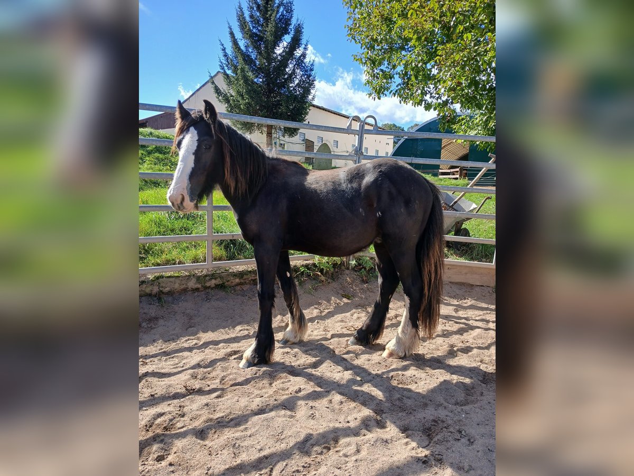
(1) Estimate the distance between the camera and the black horse located at (x=317, y=226). Measure in meters.
Solution: 2.51
